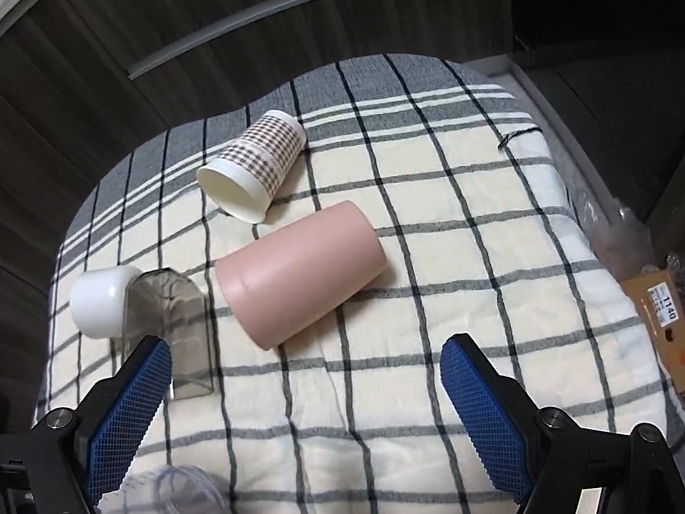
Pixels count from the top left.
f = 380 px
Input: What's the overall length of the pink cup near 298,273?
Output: It measures roughly 4.2 in.
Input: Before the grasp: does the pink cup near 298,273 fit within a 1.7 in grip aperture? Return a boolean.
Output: False
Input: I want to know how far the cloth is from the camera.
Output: 8.2 in.
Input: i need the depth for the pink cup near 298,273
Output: Somewhere near 9.6 in.
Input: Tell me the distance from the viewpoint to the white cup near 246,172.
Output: I'd estimate 12.2 in.
